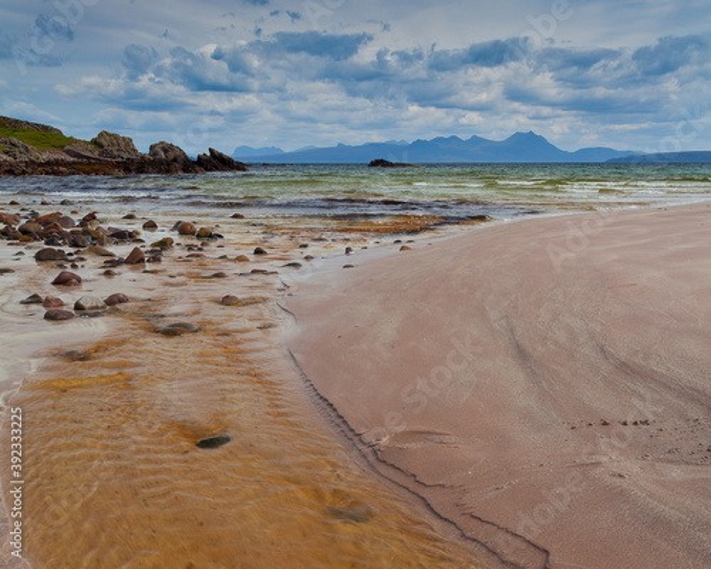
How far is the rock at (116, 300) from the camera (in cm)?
574.2
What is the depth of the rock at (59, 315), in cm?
516.4
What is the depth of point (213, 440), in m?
2.920
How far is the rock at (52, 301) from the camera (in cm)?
558.6
